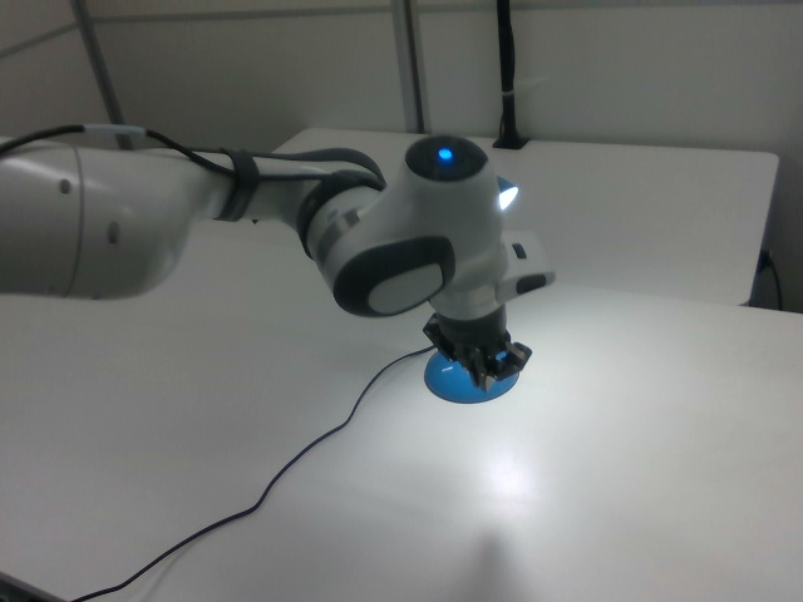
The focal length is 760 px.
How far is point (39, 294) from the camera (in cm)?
52.7
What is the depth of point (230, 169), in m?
0.656
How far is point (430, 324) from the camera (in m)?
0.876
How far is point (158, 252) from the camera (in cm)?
54.1
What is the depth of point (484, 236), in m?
0.677
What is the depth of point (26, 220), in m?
0.486
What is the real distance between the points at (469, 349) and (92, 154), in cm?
46.5
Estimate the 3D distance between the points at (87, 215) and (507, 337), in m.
0.466
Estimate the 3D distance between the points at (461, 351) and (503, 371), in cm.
5.2
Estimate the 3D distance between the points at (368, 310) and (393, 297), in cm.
2.5
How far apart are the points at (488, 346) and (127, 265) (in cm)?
42.1
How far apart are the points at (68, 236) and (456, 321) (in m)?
0.393
